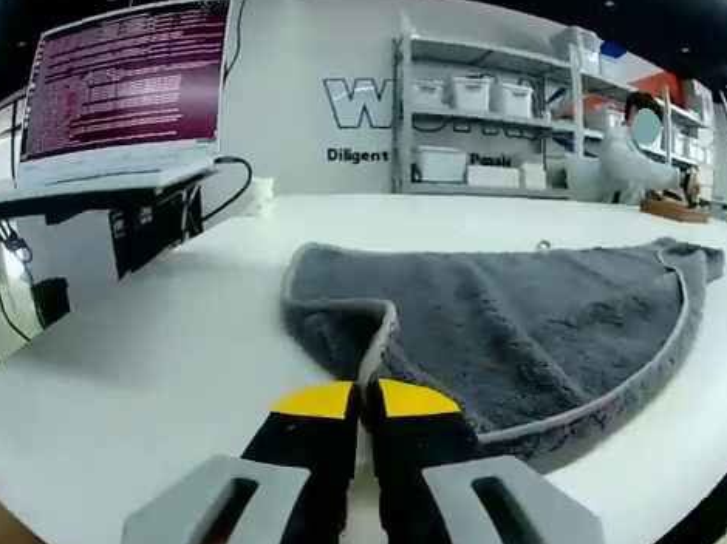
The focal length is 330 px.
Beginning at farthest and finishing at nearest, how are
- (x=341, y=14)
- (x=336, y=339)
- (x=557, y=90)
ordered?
(x=557, y=90), (x=341, y=14), (x=336, y=339)

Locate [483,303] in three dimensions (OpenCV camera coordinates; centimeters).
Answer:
(9.9, 2.8, 25.9)

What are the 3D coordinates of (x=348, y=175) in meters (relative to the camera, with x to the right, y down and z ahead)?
(-0.124, -0.810, 2.676)

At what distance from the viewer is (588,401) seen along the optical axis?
13.5cm

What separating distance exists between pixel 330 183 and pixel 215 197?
0.974 m

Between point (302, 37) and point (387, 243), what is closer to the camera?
point (387, 243)

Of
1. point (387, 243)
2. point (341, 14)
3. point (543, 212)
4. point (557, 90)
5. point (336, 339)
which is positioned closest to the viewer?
point (336, 339)

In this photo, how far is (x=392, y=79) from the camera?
244.3cm

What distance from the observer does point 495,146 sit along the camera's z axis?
8.761 ft

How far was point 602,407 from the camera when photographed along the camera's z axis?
0.402 feet

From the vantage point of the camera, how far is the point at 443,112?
2.024m

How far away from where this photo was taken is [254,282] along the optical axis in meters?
0.333

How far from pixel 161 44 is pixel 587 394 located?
550mm

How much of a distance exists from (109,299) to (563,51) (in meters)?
3.454

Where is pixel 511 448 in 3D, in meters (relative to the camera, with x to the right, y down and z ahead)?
(0.062, 0.077, 0.115)

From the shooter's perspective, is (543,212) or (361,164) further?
(361,164)

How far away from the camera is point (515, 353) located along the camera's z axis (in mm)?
188

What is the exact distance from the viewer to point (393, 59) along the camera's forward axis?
7.832 feet

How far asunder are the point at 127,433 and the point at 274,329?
13.7 centimetres

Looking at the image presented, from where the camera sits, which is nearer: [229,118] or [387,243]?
[387,243]

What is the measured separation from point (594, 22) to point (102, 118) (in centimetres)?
413.7

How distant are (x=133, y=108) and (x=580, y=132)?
2850mm

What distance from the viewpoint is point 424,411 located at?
0.285 feet
